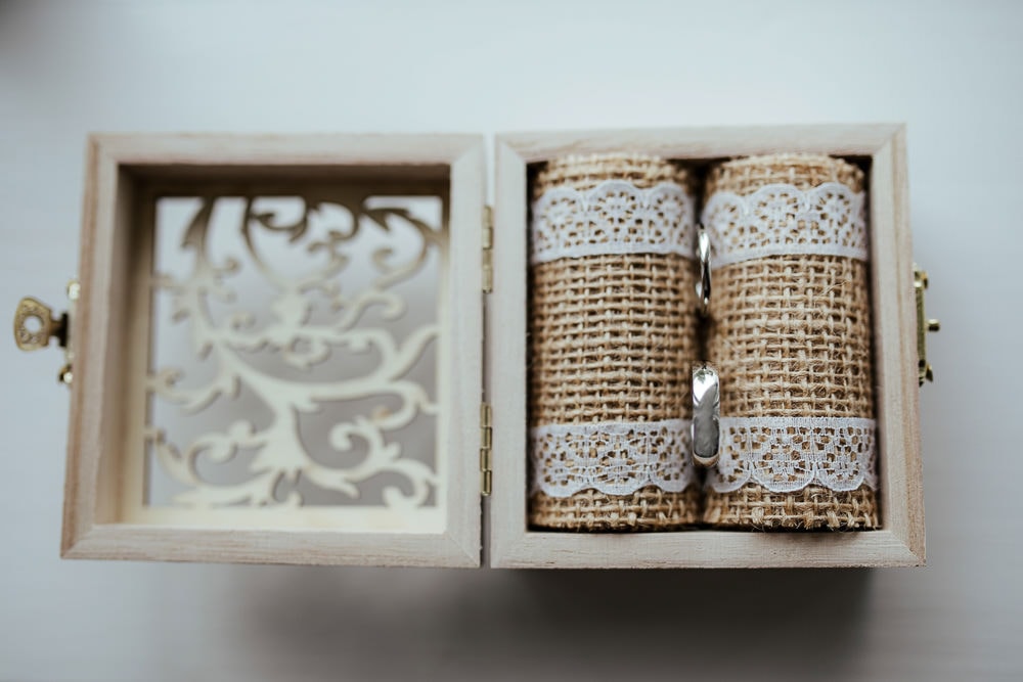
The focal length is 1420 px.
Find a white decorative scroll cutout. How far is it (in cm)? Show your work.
Location: (301, 358)
Edge pixels: (273, 502), (331, 195)
Apparent size = sqrt((331 - 273)**2 + (502 - 195)**2) = 312 px
True size ~ 7.4 cm
Depth = focal length * true size / apparent size = 1420 * 7.4 / 312 = 33.7 cm
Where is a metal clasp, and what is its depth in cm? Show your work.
Location: (923, 325)
Edge pixels: (918, 265), (923, 384)
Apparent size = sqrt((923 - 918)**2 + (384 - 265)**2) = 119 px
True size ~ 2.5 cm
Depth = focal length * true size / apparent size = 1420 * 2.5 / 119 = 29.8 cm
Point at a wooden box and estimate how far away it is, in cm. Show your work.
Location: (449, 333)
Edge pixels: (75, 352), (916, 364)
Apparent size = sqrt((916 - 75)**2 + (364 - 352)**2) = 841 px
True size ~ 18.3 cm
Depth = focal length * true size / apparent size = 1420 * 18.3 / 841 = 30.9 cm
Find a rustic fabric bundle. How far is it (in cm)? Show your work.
Location: (612, 345)
Edge pixels: (612, 154), (612, 529)
Apparent size = 529 - 154 = 375 px
True size ~ 7.7 cm
Depth = focal length * true size / apparent size = 1420 * 7.7 / 375 = 29.2 cm
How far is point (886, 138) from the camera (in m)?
0.293
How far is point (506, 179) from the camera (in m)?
0.297
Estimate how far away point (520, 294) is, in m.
0.293
